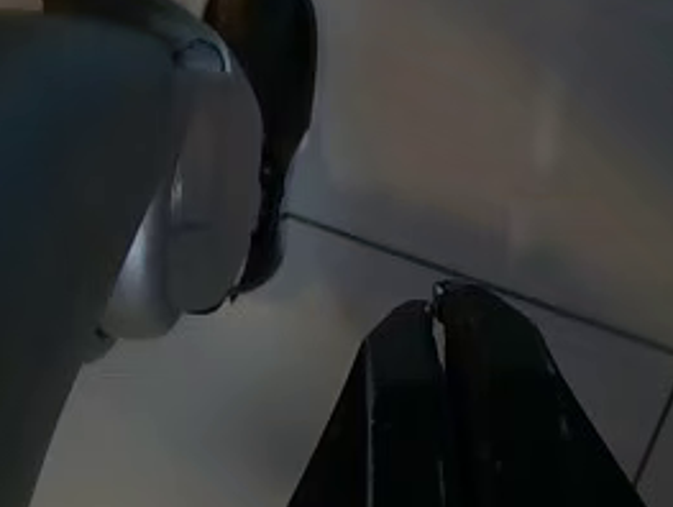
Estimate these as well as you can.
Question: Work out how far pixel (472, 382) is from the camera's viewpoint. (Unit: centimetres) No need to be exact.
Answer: Roughly 8cm.

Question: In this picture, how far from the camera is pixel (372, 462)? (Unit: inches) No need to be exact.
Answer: It's about 3in away.

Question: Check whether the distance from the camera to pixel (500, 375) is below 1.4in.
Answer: no

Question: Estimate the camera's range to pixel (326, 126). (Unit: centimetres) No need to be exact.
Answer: That's 65cm.

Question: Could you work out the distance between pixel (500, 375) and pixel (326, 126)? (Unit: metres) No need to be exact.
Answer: I'd say 0.57m.

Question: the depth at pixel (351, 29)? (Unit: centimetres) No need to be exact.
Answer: I'd say 63cm.

